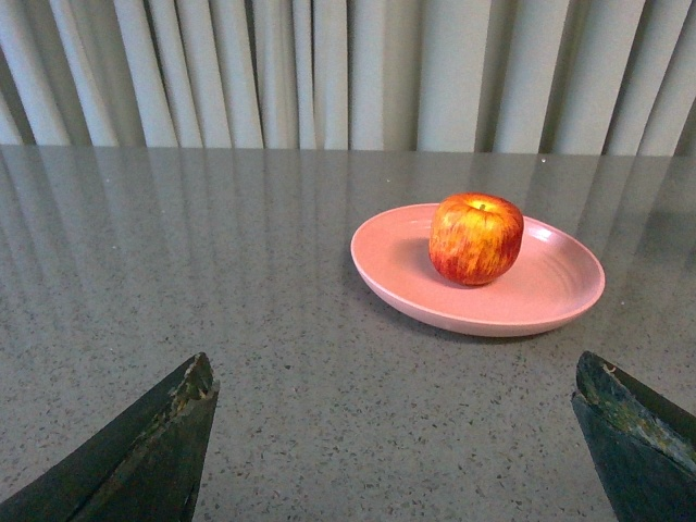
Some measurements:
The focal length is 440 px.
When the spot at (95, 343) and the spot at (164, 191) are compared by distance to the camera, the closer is the spot at (95, 343).
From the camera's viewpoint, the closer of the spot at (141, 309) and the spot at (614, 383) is the spot at (614, 383).
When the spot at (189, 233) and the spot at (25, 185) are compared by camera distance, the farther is the spot at (25, 185).
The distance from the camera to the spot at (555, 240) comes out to 38.1 cm.
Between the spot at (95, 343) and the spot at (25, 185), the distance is 40.4 cm.
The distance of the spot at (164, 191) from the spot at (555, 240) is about 44.5 cm.
